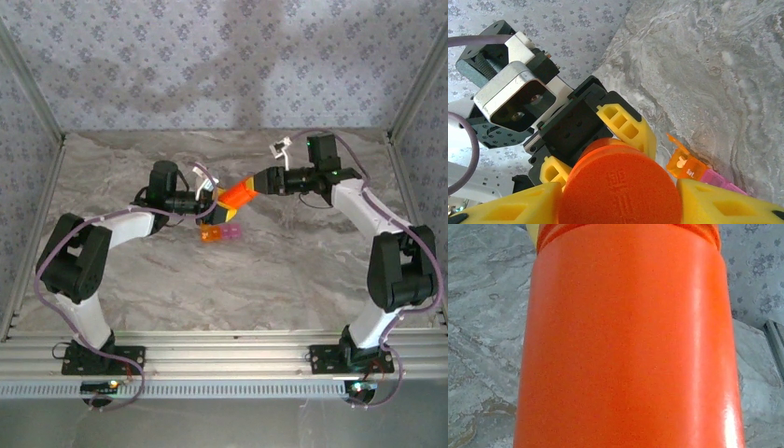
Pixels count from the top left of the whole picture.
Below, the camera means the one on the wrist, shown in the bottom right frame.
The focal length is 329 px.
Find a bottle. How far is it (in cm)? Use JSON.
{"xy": [628, 390], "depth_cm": 5.8}
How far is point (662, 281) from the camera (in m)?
0.07
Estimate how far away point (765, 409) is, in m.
0.45
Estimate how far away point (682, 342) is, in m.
0.06
